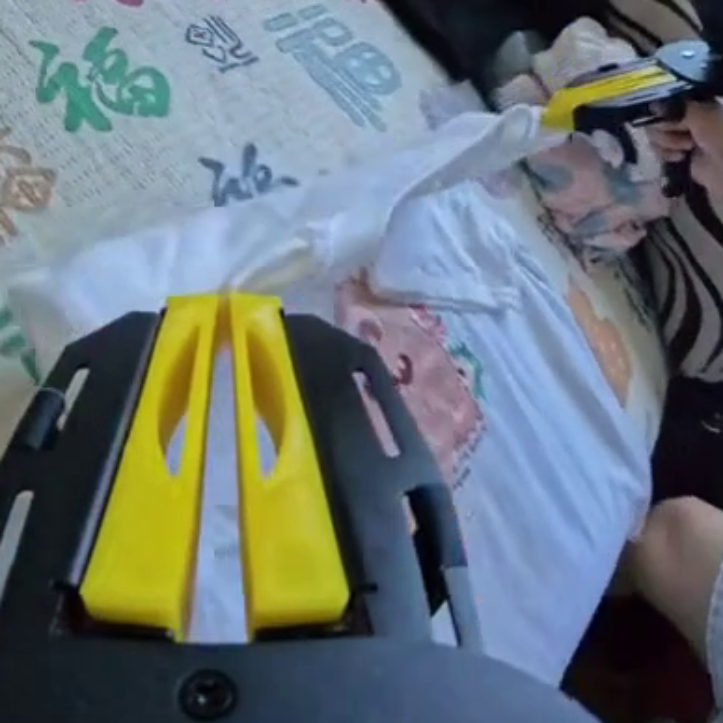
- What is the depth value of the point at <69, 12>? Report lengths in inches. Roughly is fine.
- 11 inches from the camera.
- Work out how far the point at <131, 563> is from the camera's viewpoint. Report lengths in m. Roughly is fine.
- It's roughly 0.06 meters from the lens.
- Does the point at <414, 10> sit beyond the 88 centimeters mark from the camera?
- No
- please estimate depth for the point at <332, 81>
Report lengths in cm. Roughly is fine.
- About 44 centimeters.
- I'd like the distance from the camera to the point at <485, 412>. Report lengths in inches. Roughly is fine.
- The camera is 17 inches from the point at <485, 412>.
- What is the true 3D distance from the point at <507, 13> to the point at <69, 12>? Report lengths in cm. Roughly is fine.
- I'd say 55 centimeters.
